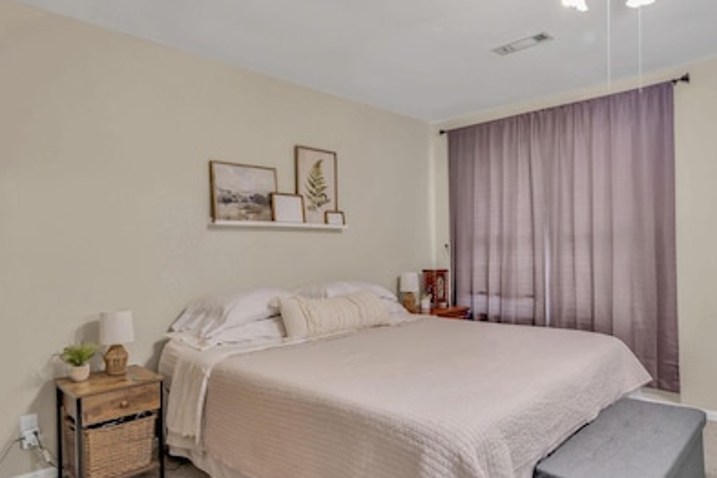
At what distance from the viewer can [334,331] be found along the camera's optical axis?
3.17 m

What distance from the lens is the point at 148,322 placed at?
118 inches

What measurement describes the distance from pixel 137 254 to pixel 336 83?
1.85 m

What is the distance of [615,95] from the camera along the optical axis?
3693 millimetres

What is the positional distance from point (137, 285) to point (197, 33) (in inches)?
58.5

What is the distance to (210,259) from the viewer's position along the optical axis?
3.30 m

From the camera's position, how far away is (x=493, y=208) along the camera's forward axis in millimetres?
4359

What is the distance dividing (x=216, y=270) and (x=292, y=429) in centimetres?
156

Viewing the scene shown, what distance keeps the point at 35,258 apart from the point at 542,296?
136 inches

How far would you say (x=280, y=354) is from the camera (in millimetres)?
2630

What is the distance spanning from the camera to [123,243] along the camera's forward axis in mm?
2920

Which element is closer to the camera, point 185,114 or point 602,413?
point 602,413

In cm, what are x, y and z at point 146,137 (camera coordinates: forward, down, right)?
(302, -59, -124)

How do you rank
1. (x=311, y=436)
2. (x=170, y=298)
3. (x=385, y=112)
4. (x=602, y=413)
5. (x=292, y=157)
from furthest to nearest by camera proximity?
(x=385, y=112) → (x=292, y=157) → (x=170, y=298) → (x=602, y=413) → (x=311, y=436)

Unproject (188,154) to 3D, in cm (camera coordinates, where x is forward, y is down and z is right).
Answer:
(320, -53, -105)

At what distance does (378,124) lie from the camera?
14.5 feet

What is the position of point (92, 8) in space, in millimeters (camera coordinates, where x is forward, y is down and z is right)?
(2644, -1177, -1357)

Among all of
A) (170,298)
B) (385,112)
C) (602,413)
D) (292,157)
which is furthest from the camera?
(385,112)

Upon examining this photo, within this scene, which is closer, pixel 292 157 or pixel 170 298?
pixel 170 298

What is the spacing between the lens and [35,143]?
8.67 ft

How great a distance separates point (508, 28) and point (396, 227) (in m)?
2.07

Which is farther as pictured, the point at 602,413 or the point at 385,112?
the point at 385,112

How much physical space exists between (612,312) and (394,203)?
196cm
